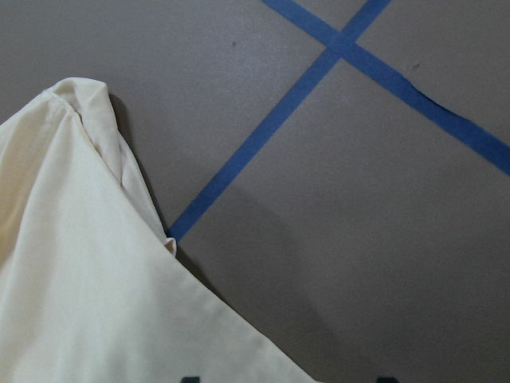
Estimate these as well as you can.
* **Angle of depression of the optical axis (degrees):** 67°
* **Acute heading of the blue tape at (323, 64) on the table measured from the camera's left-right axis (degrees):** 45°
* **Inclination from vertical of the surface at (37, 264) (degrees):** 81°
